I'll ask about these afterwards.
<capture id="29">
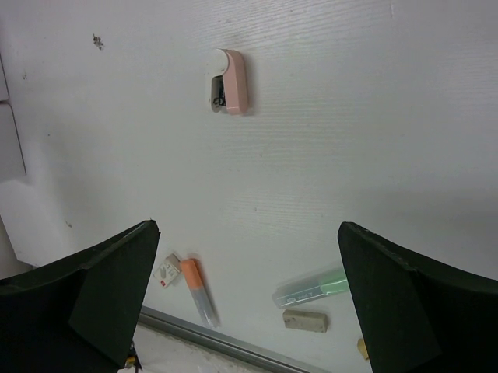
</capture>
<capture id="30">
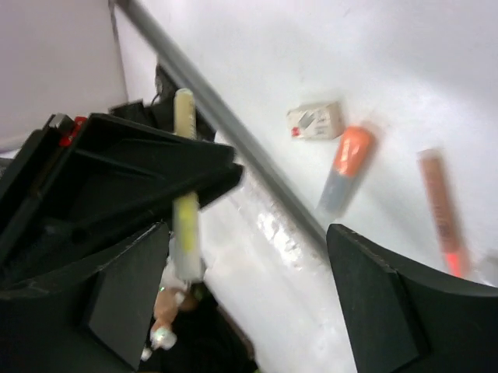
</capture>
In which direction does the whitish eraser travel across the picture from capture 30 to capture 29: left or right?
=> left
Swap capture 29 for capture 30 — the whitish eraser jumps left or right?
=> right
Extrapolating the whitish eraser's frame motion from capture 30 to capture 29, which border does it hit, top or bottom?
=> bottom
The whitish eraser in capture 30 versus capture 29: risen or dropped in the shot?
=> risen
